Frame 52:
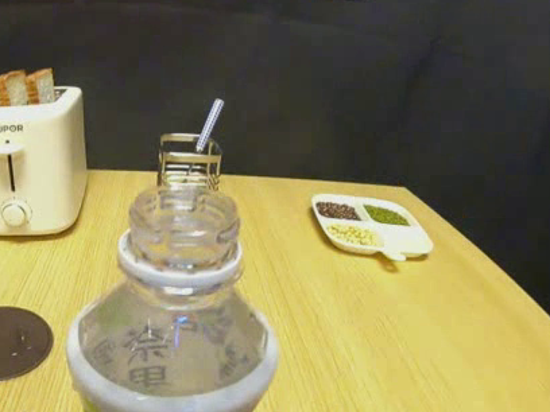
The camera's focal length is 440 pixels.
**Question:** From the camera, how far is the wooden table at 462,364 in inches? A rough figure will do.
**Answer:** 13 inches

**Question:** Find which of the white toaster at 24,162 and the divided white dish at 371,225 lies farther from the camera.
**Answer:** The divided white dish

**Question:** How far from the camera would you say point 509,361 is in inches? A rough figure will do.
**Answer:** 14 inches

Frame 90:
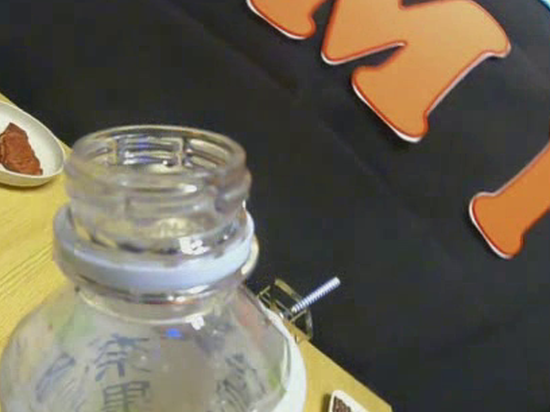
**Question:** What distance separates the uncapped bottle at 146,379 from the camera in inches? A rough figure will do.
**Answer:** 3 inches

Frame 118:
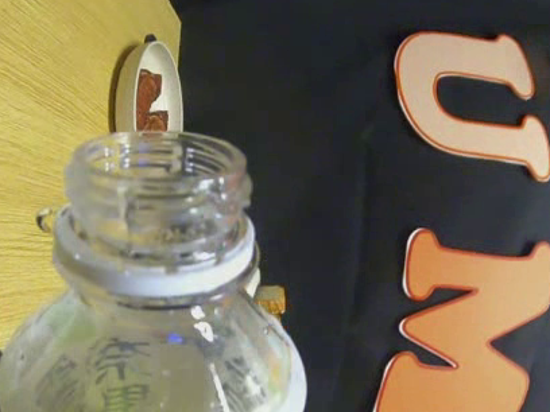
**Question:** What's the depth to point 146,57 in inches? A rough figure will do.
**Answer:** 19 inches

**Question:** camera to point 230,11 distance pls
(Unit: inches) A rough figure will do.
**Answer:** 29 inches

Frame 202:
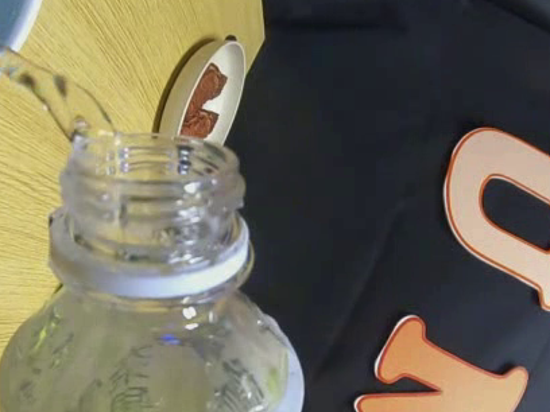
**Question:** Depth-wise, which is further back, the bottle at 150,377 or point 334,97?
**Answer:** Point 334,97

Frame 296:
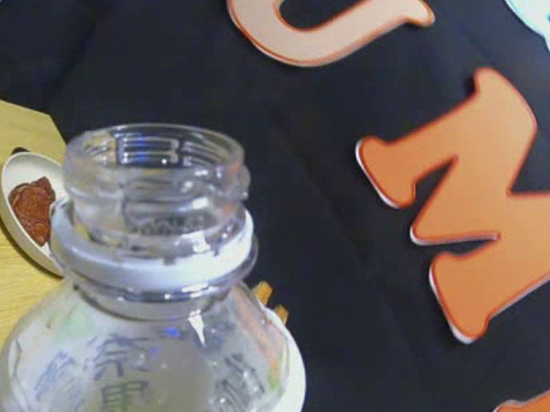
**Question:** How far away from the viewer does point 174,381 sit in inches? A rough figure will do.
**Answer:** 3 inches

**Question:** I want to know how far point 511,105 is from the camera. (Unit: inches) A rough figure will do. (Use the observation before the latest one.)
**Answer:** 30 inches

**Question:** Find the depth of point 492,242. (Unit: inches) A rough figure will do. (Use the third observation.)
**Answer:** 25 inches

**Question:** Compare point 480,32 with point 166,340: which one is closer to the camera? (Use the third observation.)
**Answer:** Point 166,340

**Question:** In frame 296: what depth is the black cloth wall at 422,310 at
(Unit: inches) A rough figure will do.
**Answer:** 23 inches

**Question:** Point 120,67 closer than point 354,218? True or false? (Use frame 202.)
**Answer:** True

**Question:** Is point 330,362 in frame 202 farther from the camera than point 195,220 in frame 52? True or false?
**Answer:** True

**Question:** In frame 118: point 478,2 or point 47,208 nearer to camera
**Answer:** Point 47,208

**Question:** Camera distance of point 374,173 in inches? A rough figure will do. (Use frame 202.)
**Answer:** 27 inches

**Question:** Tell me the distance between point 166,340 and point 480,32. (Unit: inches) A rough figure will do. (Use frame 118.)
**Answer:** 36 inches

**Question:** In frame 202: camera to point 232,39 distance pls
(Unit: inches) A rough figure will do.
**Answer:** 22 inches

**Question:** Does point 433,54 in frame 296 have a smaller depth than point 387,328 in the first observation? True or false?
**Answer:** False

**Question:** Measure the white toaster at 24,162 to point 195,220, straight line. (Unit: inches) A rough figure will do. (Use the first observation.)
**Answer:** 14 inches

